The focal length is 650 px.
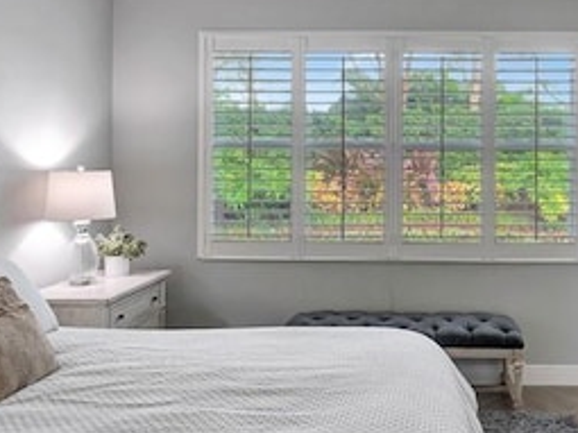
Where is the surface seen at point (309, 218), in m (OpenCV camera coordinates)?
(0.15, 0.00, 4.14)

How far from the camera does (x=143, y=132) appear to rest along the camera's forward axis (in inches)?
170

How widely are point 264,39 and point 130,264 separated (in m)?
1.61

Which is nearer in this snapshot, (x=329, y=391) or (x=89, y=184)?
(x=329, y=391)

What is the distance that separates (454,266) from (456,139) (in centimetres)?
79

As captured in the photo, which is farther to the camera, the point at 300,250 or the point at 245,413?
the point at 300,250

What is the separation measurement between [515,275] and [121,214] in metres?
2.51

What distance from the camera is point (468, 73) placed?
386 cm

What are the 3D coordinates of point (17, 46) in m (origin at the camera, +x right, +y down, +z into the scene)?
(-1.28, -0.84, 3.33)

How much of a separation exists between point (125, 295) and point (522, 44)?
2.67 meters

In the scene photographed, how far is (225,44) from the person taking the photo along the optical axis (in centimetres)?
415

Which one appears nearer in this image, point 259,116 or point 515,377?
point 515,377

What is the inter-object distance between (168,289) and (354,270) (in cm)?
118

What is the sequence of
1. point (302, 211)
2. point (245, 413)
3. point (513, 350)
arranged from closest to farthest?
point (245, 413) → point (513, 350) → point (302, 211)

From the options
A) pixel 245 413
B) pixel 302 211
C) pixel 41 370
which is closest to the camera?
pixel 245 413

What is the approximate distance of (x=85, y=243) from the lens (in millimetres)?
3828

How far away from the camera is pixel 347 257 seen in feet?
13.4

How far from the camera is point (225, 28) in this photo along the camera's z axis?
4142mm

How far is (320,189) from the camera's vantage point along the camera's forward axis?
4.11m

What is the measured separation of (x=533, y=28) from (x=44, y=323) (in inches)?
120

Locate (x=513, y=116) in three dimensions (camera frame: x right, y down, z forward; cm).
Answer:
(140, -62, 382)

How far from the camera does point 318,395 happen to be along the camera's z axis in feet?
6.31

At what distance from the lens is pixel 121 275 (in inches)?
153
